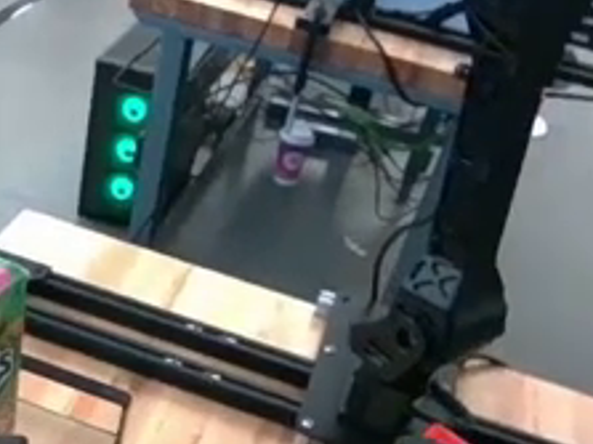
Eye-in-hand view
**Question:** Depth reading at pixel <75, 253>?
[A] 2.8 ft
[B] 1.9 ft
**Answer:** A

**Question:** nearer the camera? pixel <203, 232> or pixel <365, 166>
[A] pixel <365, 166>
[B] pixel <203, 232>
**Answer:** B

**Question:** Pixel <203, 232> is how far from pixel <365, 166>?
[A] 2.5 ft
[B] 1.2 ft
[C] 5.3 ft
**Answer:** A

**Question:** If I'm looking through this camera, how far away is pixel <315, 232>?
[A] 16.4 ft
[B] 8.5 ft
[C] 31.6 ft
**Answer:** B

**Question:** camera distance: pixel <166, 182> less than pixel <43, 123>?
[A] Yes
[B] No
**Answer:** A

**Question:** I'm wondering how far pixel <166, 182> is from pixel <128, 120>.
[A] 1.8 ft
[B] 1.1 ft
[C] 2.9 ft
[D] 0.7 ft
**Answer:** D

**Question:** Using depth, how far is pixel <75, 253> from pixel <315, 232>?
[A] 3.1 ft
[B] 5.7 ft
[C] 10.5 ft
**Answer:** B

